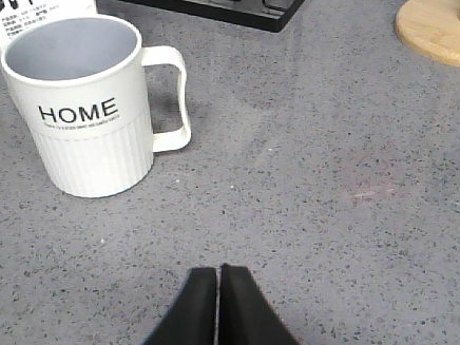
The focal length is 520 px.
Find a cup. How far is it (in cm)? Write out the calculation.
Position in the image: (75, 70)
Endpoints: (69, 19), (143, 176)
Apparent size = √((143 - 69)² + (176 - 19)²) = 174 px
Real size ≈ 11.5 cm
Distance = focal length × real size / apparent size = 520 × 11.5 / 174 = 34.4 cm
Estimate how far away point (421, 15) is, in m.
0.51
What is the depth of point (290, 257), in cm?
31.7
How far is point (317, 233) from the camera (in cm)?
33.0
